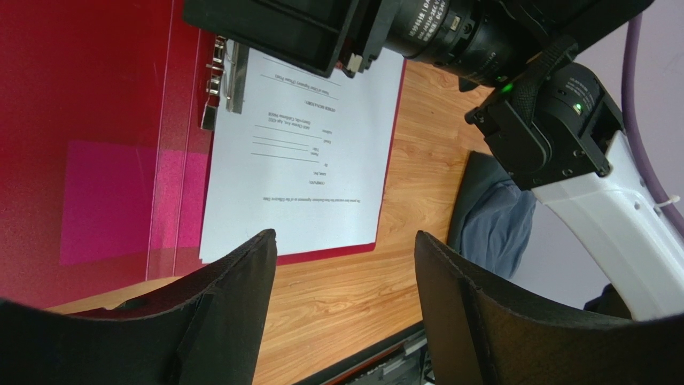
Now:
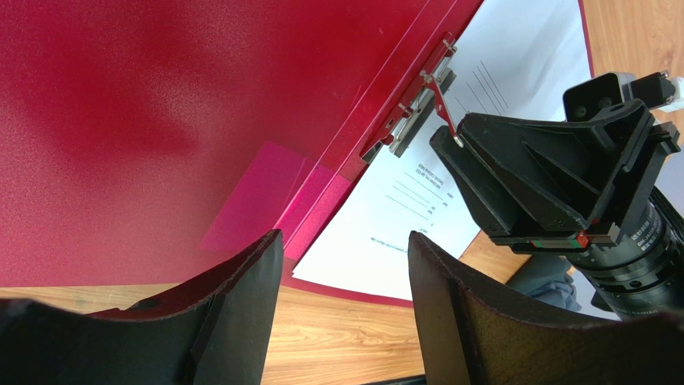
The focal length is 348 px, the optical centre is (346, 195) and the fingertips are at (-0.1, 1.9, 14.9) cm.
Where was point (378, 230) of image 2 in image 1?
[266, 188]
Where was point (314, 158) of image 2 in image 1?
[148, 144]
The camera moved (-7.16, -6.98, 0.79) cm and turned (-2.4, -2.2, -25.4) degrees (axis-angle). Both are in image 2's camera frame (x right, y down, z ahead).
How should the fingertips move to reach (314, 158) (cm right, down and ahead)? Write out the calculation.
Same point in image 1: (148, 144)
Lens distortion: small
With the camera's turn undone = (148, 144) rotated by (2.4, 2.2, 25.4) degrees = (206, 54)
Parallax in x = 206 − 314 = -108 px
Pixels from centre = 206 − 346 = -140 px
Depth = (focal length × move right − pixels from centre × move ahead) / parallax = (348 × (-7.16) − (-140) × 0.79) / (-108) = (-2491.68 − (-110.6)) / (-108) = -2381.08 / (-108) = 22.0 cm
Right of the camera = (x − centre x) × depth / focal length = (314 − 346) × 22.0 / 348 = -2.0 cm
Down from the camera = (y − centre y) × depth / focal length = (158 − 195) × 22.0 / 348 = -2.3 cm
From the fingertips = (right, down, depth) − fingertips = (-2.0, -2.3, 22.0) − (-0.1, 1.9, 14.9) = (-1.9, -4.2, 7.1) cm
Between the fingers? no
